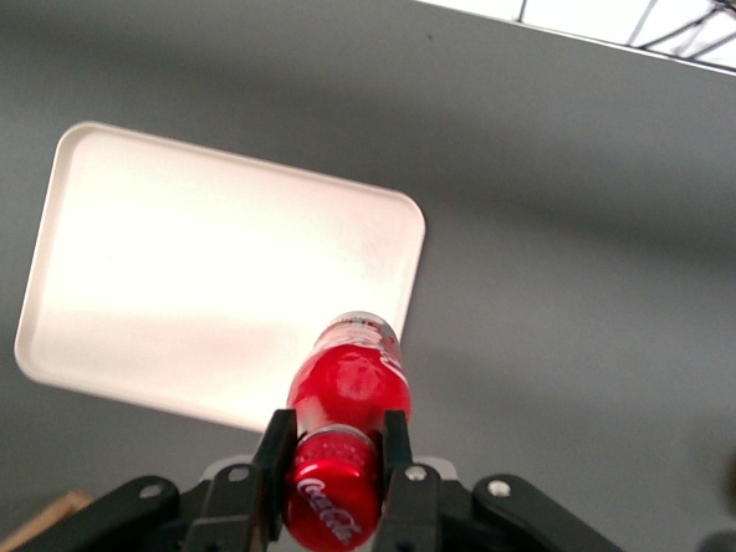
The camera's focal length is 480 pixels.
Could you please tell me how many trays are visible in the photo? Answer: There is one tray.
How far is the coke bottle located at [346, 409] to the surface at [676, 394]? Answer: 19.7 inches
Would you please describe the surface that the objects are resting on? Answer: They appear to be on a plain, smooth grey surface.
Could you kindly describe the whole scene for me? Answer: A black gripper reaches in from the bottom of the view, with a red Coca-Cola bottle between its fingers. Beyond it, a pale, rounded rectangular tray lies on a grey surface. A bright area crossed by dark thin bars shows in the top right corner, and a light brown object is partly visible at the bottom left.
